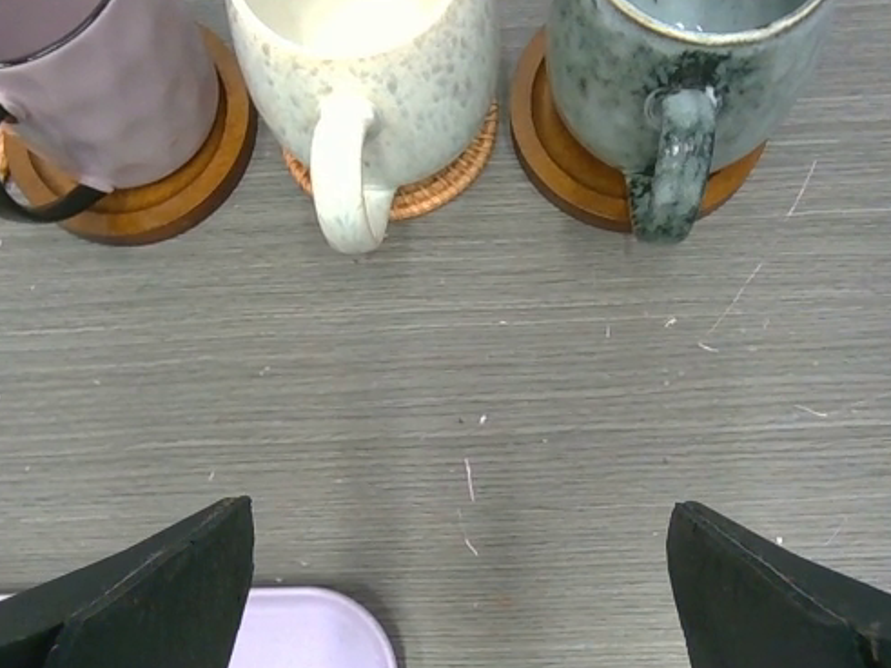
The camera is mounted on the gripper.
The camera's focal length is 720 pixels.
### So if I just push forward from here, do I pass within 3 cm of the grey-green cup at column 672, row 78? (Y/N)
N

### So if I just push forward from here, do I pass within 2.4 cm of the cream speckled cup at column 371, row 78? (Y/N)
N

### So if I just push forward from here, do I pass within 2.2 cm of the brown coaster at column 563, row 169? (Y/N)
N

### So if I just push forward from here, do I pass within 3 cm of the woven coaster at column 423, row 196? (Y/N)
N

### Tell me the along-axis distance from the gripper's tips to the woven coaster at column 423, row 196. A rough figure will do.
19 cm

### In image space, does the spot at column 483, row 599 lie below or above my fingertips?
below

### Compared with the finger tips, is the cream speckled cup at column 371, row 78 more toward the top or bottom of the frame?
top

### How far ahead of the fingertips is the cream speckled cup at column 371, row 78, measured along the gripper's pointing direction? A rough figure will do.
14 cm

